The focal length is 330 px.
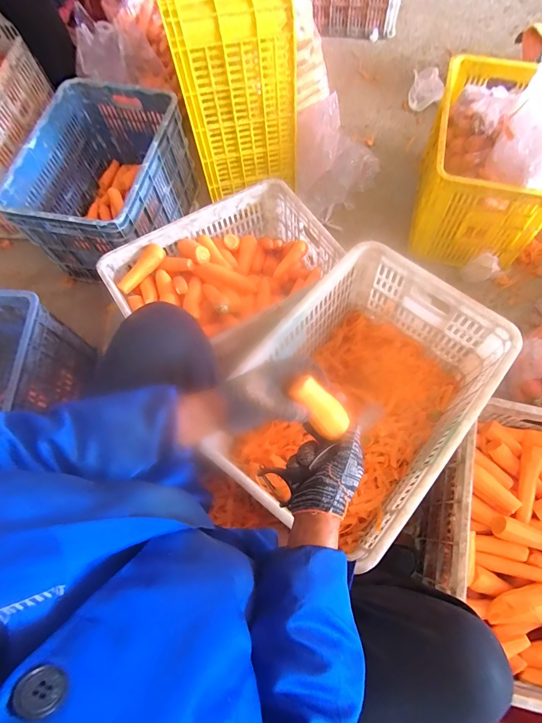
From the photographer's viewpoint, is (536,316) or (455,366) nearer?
(455,366)

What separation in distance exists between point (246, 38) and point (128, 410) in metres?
1.00

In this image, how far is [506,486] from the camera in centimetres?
61.3

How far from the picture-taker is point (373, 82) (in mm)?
1712

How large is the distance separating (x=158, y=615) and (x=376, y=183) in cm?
154.1

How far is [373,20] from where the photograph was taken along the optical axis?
1824 mm

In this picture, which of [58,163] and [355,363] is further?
[58,163]

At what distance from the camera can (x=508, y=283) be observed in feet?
3.74

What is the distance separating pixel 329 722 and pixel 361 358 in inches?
32.54

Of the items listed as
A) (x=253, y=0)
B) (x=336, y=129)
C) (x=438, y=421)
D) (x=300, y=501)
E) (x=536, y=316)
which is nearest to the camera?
(x=300, y=501)

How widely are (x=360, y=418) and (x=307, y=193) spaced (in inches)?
36.39

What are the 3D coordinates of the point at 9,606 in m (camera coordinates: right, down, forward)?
(-0.134, 0.129, 0.171)

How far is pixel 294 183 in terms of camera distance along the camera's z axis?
4.123ft

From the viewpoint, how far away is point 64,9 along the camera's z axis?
1464mm

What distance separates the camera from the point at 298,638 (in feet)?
0.97

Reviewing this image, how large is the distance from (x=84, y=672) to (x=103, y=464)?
0.23m

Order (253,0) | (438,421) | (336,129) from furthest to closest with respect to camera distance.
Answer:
(336,129) → (253,0) → (438,421)

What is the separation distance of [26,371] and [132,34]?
1244mm

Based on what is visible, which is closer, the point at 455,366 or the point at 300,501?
the point at 300,501

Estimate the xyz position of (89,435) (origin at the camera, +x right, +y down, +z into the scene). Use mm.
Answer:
(-192, 87, 377)

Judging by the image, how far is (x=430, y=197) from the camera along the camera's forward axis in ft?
3.47

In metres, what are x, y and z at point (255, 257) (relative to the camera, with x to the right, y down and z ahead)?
(-0.030, -0.284, 1.049)

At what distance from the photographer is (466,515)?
1.845 ft
